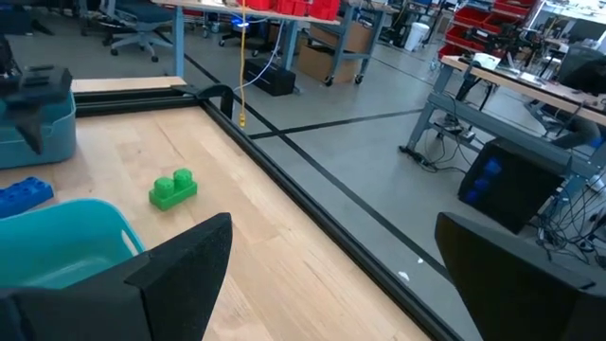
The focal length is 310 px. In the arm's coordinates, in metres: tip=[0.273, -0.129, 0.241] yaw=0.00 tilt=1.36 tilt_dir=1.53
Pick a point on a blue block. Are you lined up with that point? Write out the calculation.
Blue block: at (28, 192)
Going straight down, the gripper lands: below the image
Offset right in the image ≈ -0.321 m
Offset up in the image ≈ 0.223 m
Image right, in the arm's axes = (cos(yaw), sin(yaw)) = (cos(0.00), sin(0.00)) = (1.000, 0.000)
Image up, in the arm's axes = (-sin(yaw), cos(yaw)) = (0.000, 1.000)
Move = offset right · image right + offset up · image up = -0.321 · (1.000, 0.000) + 0.223 · (0.000, 1.000) = (-0.321, 0.223) m
New position = tip + move = (0.273, -0.129) + (-0.321, 0.223) = (-0.048, 0.094) m
Length of the move = √((-0.321)² + 0.223²) = 0.391 m
Lined up (within 0.02 m)? 0.391 ≥ 0.02, so no
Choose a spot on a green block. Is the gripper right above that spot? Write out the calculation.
Green block: at (173, 189)
Going straight down, the gripper lands: below the image
Offset right in the image ≈ -0.159 m
Offset up in the image ≈ 0.271 m
Image right, in the arm's axes = (cos(yaw), sin(yaw)) = (cos(0.00), sin(0.00)) = (1.000, 0.000)
Image up, in the arm's axes = (-sin(yaw), cos(yaw)) = (0.000, 1.000)
Move = offset right · image right + offset up · image up = -0.159 · (1.000, 0.000) + 0.271 · (0.000, 1.000) = (-0.159, 0.271) m
New position = tip + move = (0.273, -0.129) + (-0.159, 0.271) = (0.114, 0.142) m
Length of the move = √((-0.159)² + 0.271²) = 0.314 m
Lined up (within 0.02 m)? 0.314 ≥ 0.02, so no
